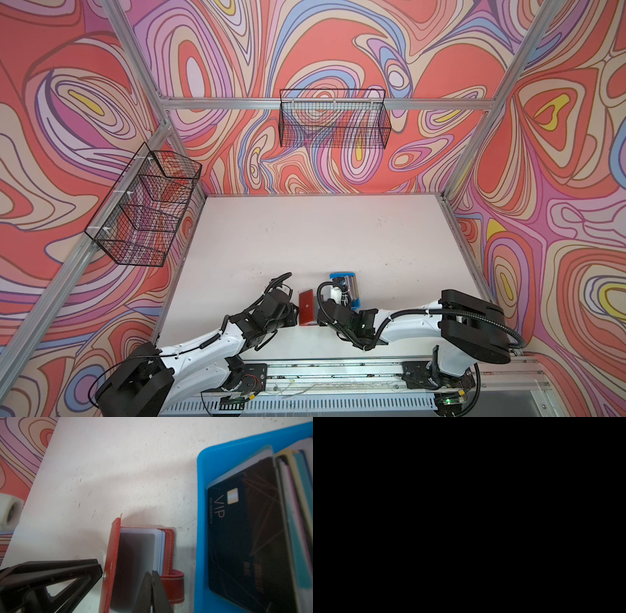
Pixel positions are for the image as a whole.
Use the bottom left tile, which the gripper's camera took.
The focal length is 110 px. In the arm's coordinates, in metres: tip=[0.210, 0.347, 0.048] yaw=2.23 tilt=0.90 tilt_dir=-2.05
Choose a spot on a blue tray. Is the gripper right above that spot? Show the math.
Blue tray: at (203, 502)
Spot straight below the gripper: (164, 571)
Offset right in the image ~ 0.050 m
Offset up in the image ~ 0.053 m
Image right, in the arm's axes = (cos(yaw), sin(yaw)) = (cos(2.23), sin(2.23)) = (-0.612, 0.790)
Image up, in the arm's axes = (-sin(yaw), cos(yaw)) = (-0.790, -0.612)
Move = offset right * image right + offset up * image up = 0.050 * (-0.612, 0.790) + 0.053 * (-0.790, -0.612) = (-0.072, 0.007) m
Target = tip + move = (0.210, 0.347) + (-0.072, 0.007) = (0.138, 0.354) m
Length of the move = sqrt((-0.072)**2 + 0.007**2) = 0.072 m
Lined up (within 0.02 m)? 0.072 >= 0.02, so no
